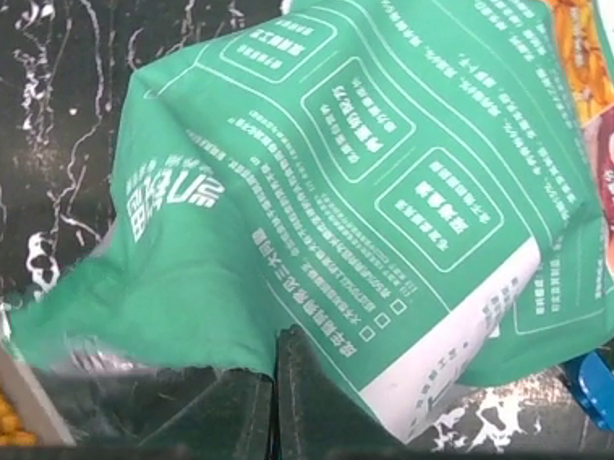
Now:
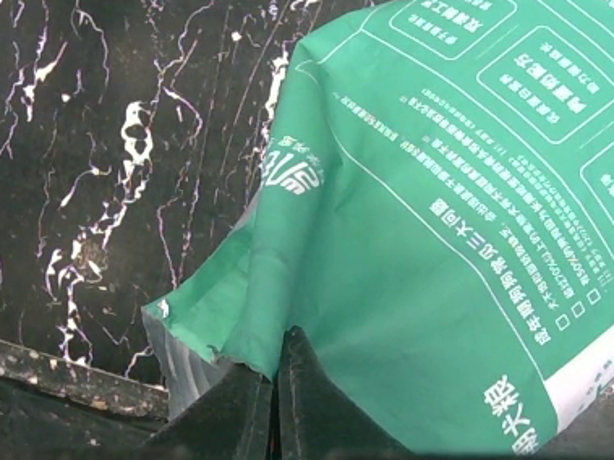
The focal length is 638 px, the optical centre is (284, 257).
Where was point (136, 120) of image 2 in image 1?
[40, 251]
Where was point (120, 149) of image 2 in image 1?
[29, 282]
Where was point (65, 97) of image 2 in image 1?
out of view
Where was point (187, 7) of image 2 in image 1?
[70, 137]
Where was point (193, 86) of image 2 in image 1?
[89, 210]
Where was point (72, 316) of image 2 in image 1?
hidden
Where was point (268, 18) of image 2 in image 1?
hidden
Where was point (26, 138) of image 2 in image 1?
out of view
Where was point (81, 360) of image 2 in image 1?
out of view
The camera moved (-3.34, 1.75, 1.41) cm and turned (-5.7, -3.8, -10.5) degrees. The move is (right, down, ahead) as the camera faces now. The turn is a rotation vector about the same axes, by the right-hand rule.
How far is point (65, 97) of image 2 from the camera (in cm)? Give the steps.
Match in image 1: out of view, so can't triangulate
Depth ~ 46.3 cm
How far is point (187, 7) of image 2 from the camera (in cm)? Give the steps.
Match in image 1: (70, 137)
Lens distortion: small
With the camera's turn undone = (70, 137) rotated by (5.7, 3.8, 10.5) degrees = (142, 39)
Parallax in x = 142 - 187 = -45 px
Pixels from centre = 142 - 284 = -142 px
Depth = (focal length * move right - pixels from centre * move ahead) / parallax = (638 * (-3.34) - (-142) * 1.41) / (-45) = (-2130.92 - (-200.22)) / (-45) = -1930.7 / (-45) = 42.9 cm
